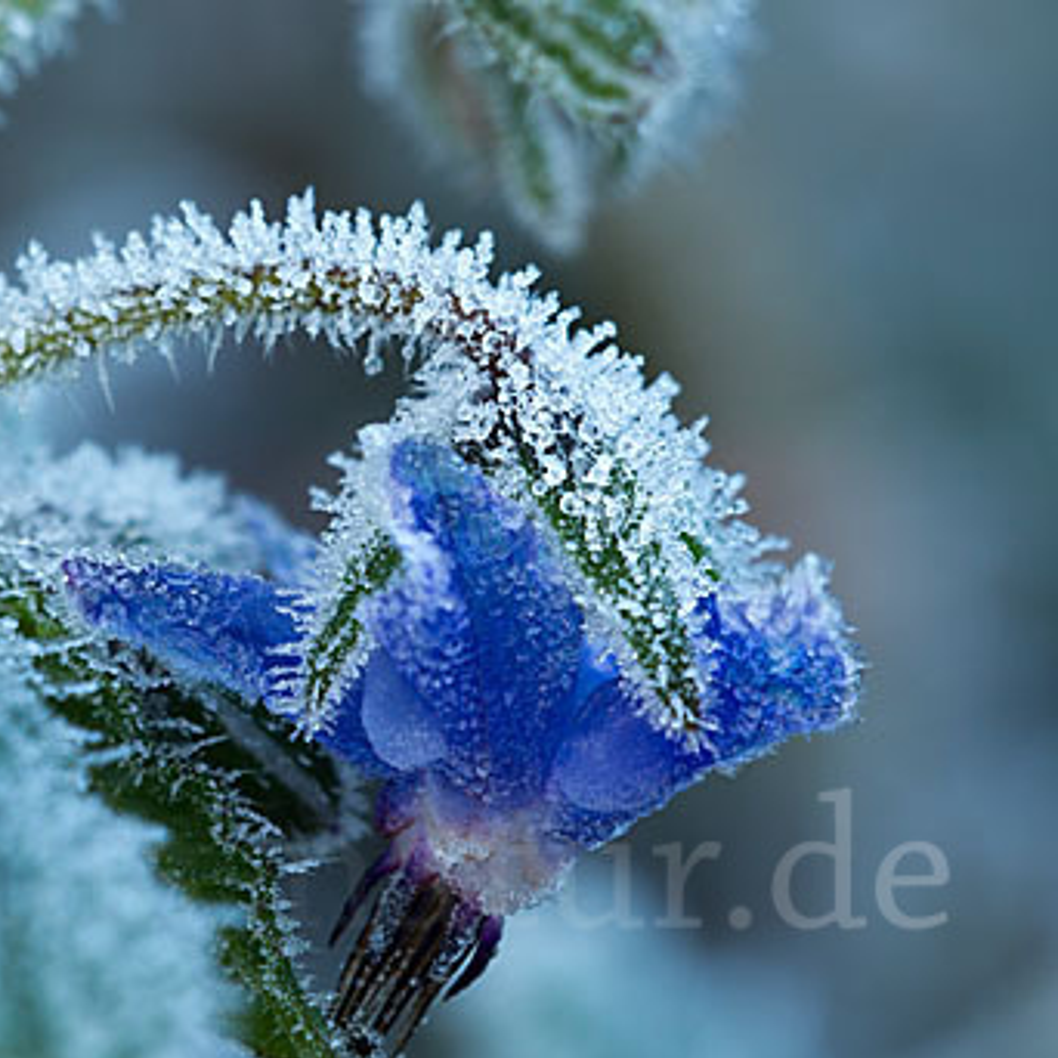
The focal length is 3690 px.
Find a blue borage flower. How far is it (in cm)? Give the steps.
Position in the image: (481, 709)
Endpoints: (85, 617), (839, 722)
Apparent size = √((839 − 85)² + (722 − 617)²) = 761 px
True size ≈ 2.3 cm
Distance = focal length × true size ÷ apparent size = 3690 × 2.3 ÷ 761 = 11.2 cm
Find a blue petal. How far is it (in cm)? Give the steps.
Position in the image: (477, 626)
Endpoints: (434, 443), (521, 799)
Apparent size = √((521 − 434)² + (799 − 443)²) = 366 px
True size ≈ 1.1 cm
Distance = focal length × true size ÷ apparent size = 3690 × 1.1 ÷ 366 = 11.1 cm
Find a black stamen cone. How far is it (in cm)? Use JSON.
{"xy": [406, 960], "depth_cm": 11.6}
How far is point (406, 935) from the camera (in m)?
0.116
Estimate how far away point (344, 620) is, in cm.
10.9
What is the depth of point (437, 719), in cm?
11.1
